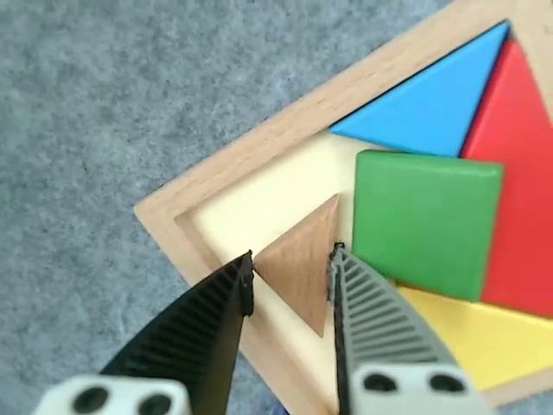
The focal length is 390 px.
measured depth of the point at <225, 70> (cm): 11.1
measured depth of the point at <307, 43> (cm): 10.7
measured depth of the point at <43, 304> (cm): 14.7
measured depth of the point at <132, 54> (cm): 11.2
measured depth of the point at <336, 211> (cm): 11.6
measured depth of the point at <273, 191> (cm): 11.8
